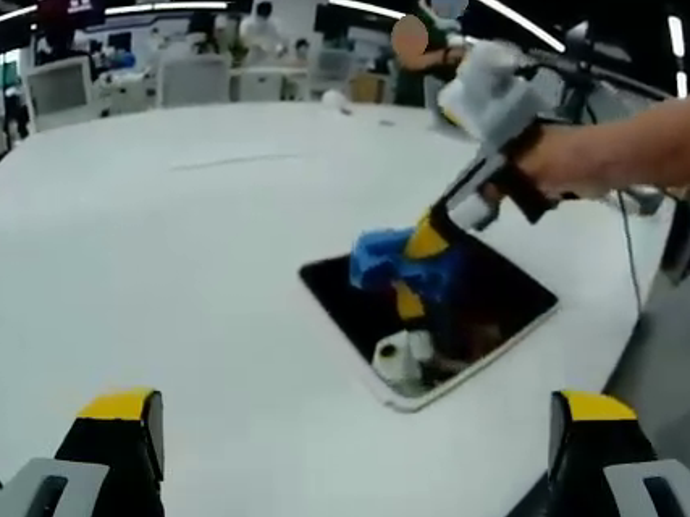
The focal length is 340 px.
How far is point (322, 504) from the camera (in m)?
0.14
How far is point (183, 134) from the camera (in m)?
0.69
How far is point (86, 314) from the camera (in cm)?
21.8
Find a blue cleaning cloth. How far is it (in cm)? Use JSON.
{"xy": [380, 264], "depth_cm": 30.5}
